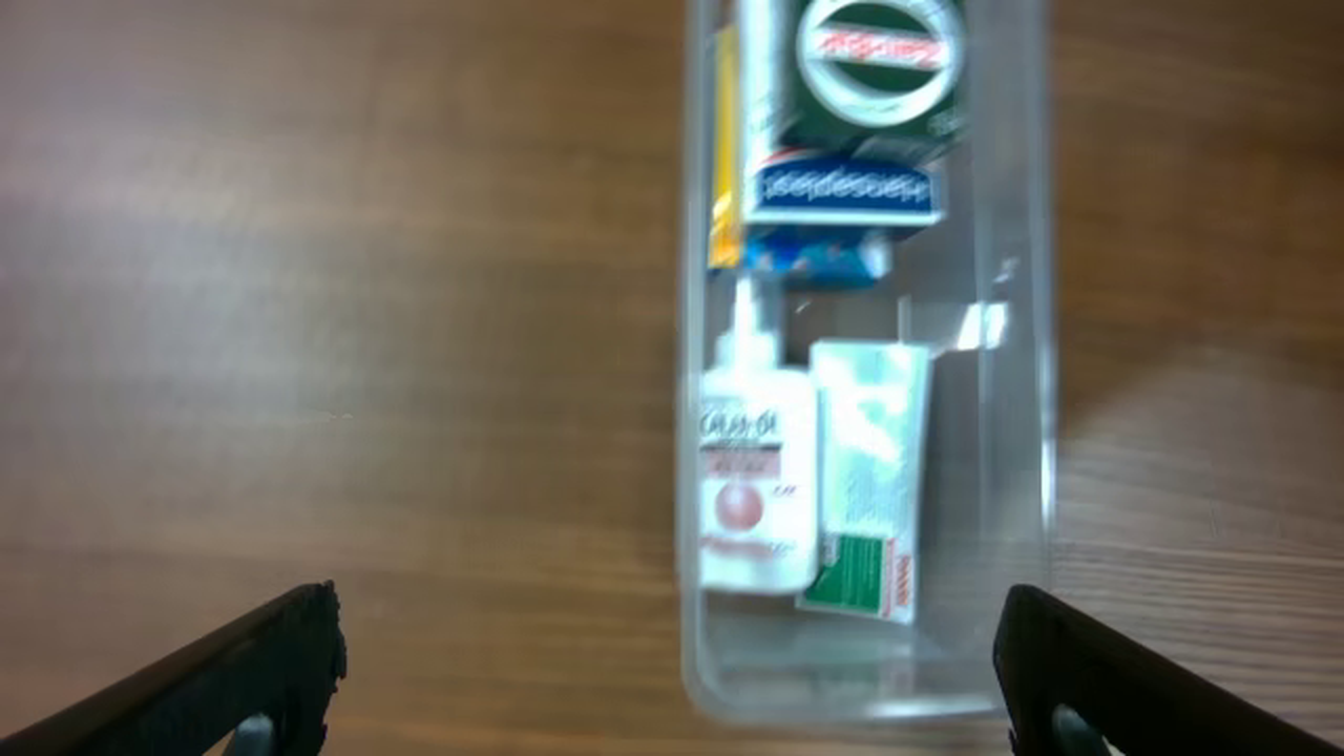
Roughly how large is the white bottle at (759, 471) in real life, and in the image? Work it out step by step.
Actual span ≈ 13.7 cm
Endpoints: (759, 278), (759, 593)
Span in the image = 593 − 278 = 315 px
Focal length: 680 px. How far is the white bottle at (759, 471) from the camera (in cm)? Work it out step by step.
Depth = focal length × actual span ÷ span in the image = 680 × 13.7 ÷ 315 = 29.6 cm
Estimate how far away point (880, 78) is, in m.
0.24
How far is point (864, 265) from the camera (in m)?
0.31
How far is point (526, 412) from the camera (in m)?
0.32
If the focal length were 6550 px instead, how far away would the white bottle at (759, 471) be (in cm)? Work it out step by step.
Depth = focal length × actual span ÷ span in the image = 6550 × 13.7 ÷ 315 = 284.9 cm
